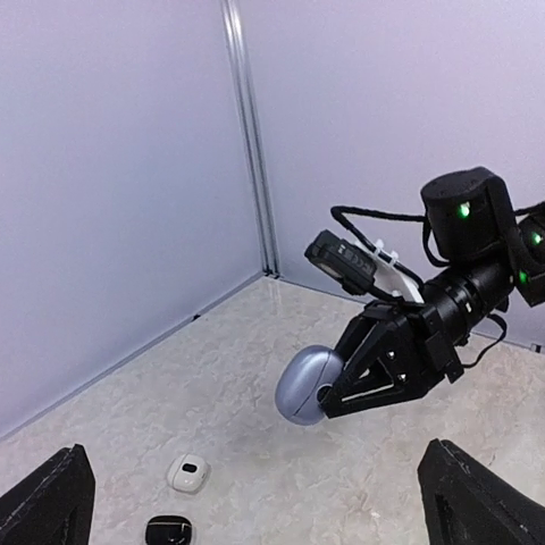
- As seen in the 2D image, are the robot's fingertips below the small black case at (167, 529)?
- no
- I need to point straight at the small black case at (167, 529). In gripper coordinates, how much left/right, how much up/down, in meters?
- 0.092 meters to the left, then 0.334 meters down
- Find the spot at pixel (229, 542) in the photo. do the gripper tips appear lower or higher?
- higher
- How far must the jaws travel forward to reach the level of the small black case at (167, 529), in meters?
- 0.152 meters
